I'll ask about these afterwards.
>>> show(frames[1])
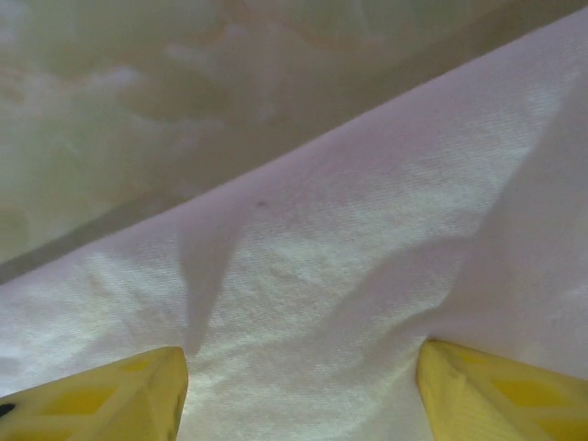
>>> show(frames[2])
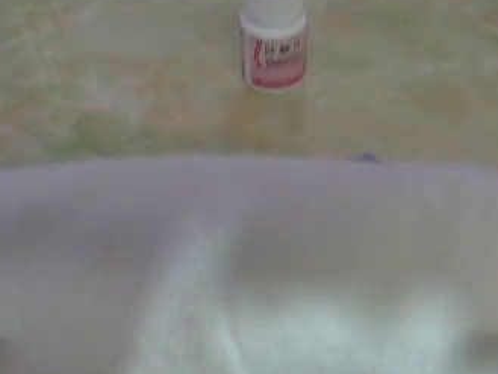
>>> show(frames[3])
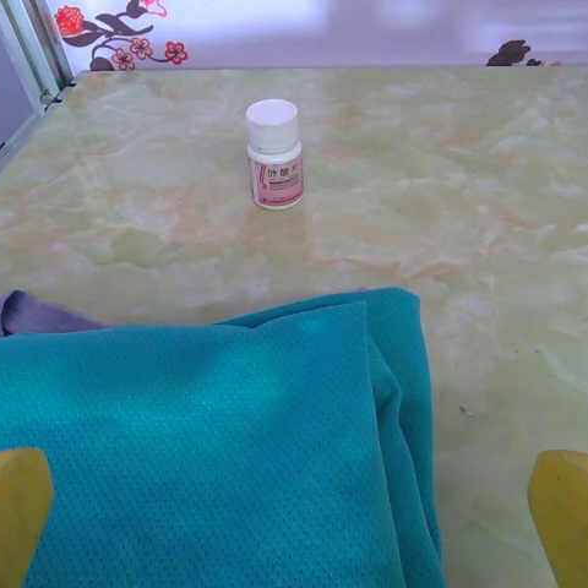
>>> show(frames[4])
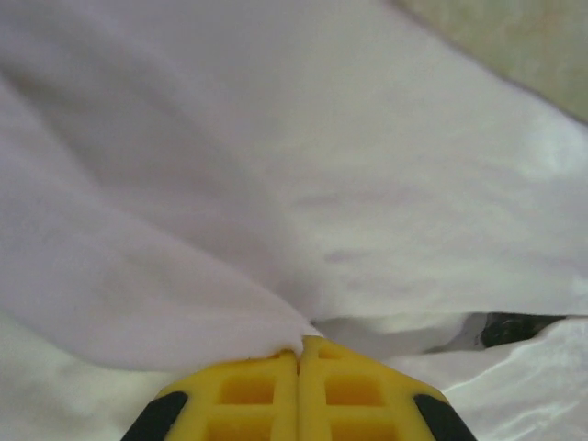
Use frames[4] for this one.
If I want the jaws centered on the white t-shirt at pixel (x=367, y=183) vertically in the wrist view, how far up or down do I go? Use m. Up: 0.006 metres
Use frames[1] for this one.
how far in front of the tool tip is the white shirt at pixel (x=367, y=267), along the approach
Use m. 0.010 metres
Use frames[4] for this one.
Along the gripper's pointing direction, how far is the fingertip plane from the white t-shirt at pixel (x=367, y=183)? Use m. 0.084 metres
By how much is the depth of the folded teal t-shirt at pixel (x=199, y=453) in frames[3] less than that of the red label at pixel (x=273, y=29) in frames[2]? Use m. 0.131 metres
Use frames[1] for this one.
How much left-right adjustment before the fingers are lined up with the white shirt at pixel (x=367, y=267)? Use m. Right: 0.017 metres
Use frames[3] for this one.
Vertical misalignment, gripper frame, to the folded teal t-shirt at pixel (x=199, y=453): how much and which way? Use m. Down: 0.014 metres
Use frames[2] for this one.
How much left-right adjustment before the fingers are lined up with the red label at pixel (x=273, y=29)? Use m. Right: 0.003 metres
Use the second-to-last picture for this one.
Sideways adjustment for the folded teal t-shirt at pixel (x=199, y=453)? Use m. Left: 0.021 metres
